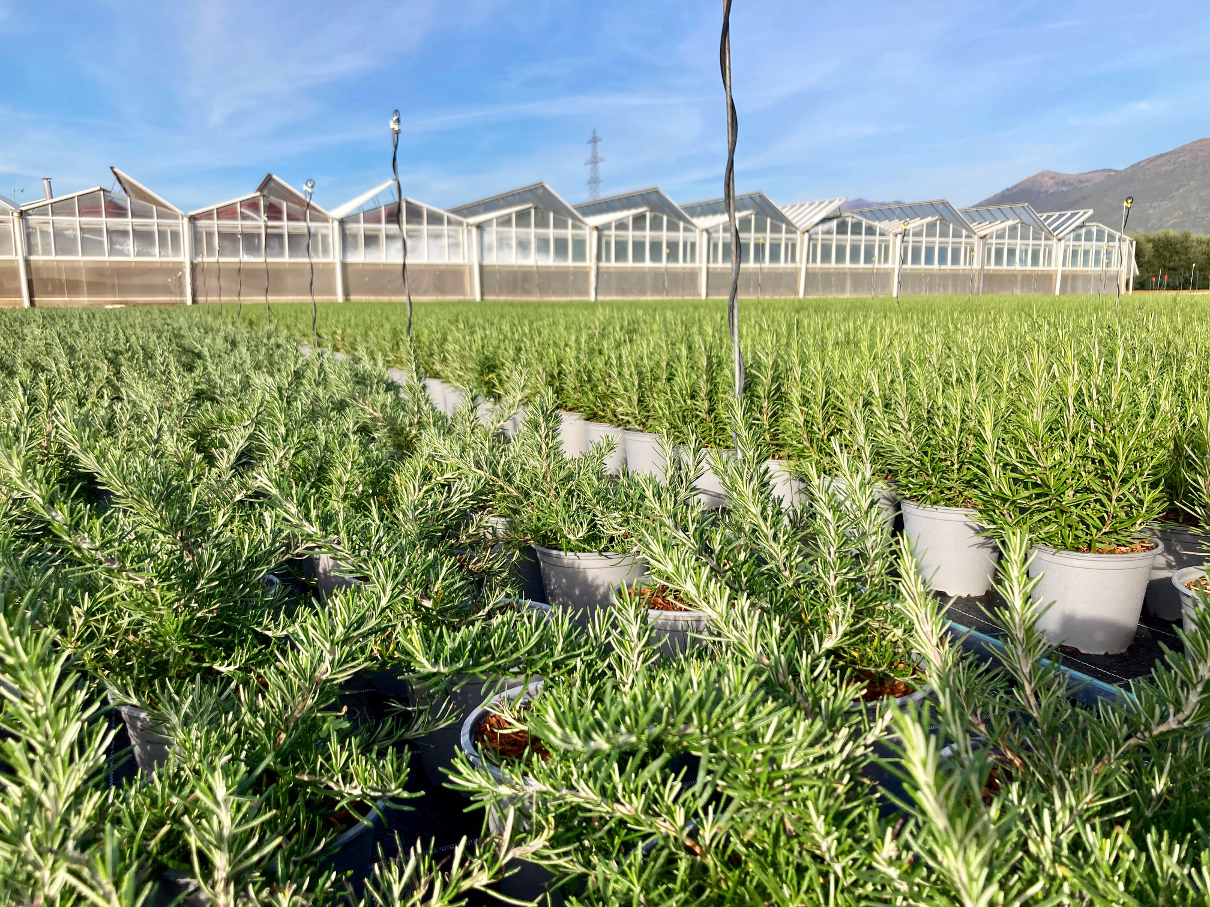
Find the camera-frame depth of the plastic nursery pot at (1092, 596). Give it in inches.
About 59.5 inches.
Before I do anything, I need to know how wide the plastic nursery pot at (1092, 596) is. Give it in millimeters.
Around 184 millimeters, I'd say.
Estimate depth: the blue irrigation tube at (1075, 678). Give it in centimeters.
About 123.7 centimeters from the camera.
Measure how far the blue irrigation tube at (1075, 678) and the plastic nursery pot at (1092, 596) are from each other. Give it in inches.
Roughly 13.0 inches.
